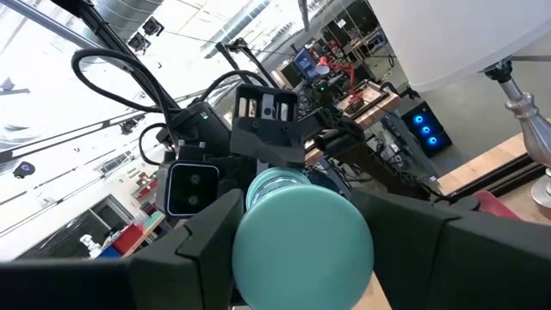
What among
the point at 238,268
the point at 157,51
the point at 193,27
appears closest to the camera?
the point at 238,268

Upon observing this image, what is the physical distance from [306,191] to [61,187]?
563.4 cm

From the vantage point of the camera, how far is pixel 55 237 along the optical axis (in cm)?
442.0

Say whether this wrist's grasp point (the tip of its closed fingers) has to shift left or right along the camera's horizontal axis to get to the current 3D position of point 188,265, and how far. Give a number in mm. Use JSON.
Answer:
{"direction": "left", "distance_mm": 27}

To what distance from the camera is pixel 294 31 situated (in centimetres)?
532.3

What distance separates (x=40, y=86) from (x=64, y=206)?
271.0 cm

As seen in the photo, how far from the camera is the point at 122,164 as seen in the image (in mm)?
5045

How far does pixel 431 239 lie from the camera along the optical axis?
62mm

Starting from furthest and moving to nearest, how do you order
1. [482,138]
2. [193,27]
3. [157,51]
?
[193,27] > [157,51] > [482,138]

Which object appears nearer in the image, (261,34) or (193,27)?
(193,27)

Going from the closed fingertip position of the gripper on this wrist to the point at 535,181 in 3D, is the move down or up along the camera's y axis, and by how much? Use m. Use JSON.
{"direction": "down", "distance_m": 0.045}

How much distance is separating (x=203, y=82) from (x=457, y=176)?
487.7 cm

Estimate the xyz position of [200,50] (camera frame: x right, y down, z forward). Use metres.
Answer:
(-1.350, -1.859, 5.010)

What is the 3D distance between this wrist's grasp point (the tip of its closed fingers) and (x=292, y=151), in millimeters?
81

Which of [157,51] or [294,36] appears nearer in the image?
[157,51]

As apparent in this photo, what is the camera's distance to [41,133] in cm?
296.2

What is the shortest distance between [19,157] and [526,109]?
12.206 feet

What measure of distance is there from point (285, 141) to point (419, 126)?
8.645 ft

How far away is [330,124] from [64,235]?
5515mm

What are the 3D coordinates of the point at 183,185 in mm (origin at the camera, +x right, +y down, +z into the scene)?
(-77, 27, 235)

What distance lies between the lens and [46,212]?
14.154 ft

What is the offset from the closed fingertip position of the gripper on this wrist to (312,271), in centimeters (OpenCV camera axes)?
(0.0, 1.5, -3.1)

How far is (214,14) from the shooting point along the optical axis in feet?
15.71

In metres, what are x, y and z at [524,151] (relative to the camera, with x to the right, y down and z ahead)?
(0.642, -0.007, 0.712)

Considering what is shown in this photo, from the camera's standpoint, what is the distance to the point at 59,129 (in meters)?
3.17

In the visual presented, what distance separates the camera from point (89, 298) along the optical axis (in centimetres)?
3.5

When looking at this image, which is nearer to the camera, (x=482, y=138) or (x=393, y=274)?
(x=393, y=274)
